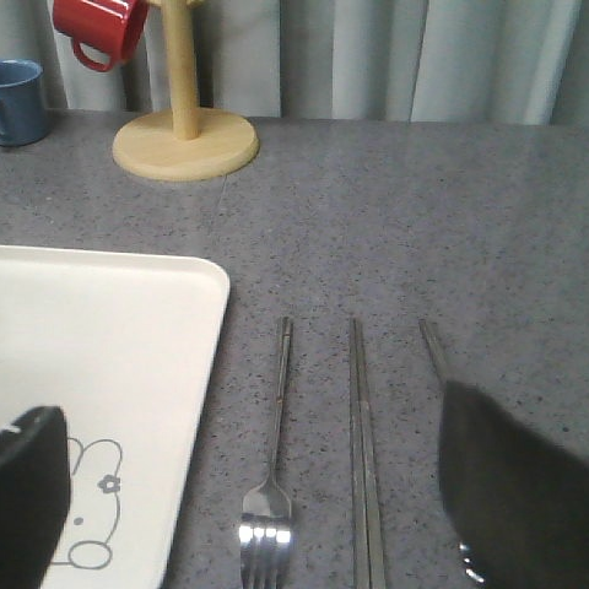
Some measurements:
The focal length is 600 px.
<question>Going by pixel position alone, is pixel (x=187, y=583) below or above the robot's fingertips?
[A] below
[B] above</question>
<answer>A</answer>
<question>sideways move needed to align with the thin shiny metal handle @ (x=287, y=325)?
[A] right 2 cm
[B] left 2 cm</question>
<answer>A</answer>
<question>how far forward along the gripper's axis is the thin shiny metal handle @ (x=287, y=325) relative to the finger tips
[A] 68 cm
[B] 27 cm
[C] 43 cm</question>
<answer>B</answer>
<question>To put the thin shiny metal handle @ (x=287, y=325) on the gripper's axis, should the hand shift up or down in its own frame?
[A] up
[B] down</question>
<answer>B</answer>
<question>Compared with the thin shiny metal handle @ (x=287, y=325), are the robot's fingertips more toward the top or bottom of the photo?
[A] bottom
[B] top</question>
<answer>A</answer>
